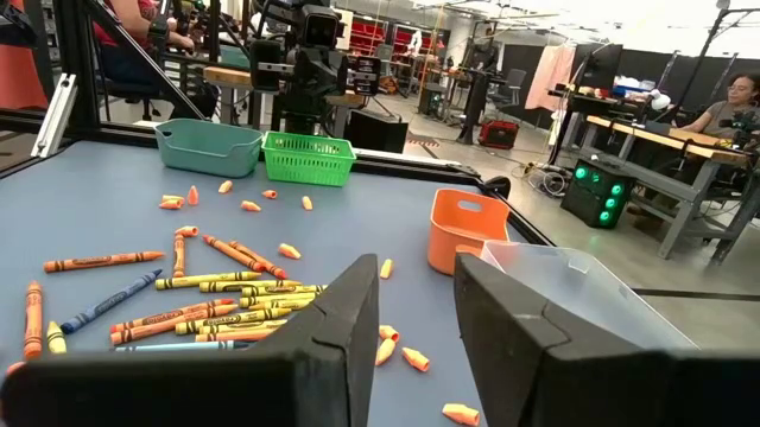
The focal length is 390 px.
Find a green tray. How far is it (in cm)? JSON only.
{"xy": [310, 159], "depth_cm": 62.4}
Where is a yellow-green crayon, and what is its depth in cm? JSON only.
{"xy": [265, 314], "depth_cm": 32.9}
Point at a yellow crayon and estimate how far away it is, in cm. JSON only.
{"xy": [178, 282], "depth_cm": 34.5}
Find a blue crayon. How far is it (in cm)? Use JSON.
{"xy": [96, 310], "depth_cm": 30.1}
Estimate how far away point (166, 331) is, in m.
0.30
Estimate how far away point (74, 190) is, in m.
0.49
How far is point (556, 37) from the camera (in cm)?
442.8
